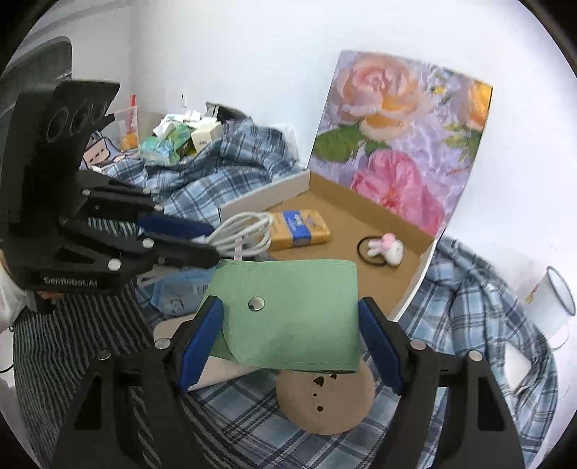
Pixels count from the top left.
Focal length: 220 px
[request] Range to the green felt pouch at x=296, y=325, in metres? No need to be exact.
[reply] Around 0.11 metres.
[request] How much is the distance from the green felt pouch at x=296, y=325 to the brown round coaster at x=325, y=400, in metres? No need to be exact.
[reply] About 0.09 metres.
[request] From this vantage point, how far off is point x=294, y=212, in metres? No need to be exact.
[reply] 0.31 metres, roughly.
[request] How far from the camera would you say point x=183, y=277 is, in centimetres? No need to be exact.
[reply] That's 20 centimetres.
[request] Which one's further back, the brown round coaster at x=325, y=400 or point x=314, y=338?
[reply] The more distant is the brown round coaster at x=325, y=400.
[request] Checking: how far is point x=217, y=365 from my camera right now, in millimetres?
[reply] Somewhere near 157 millimetres.
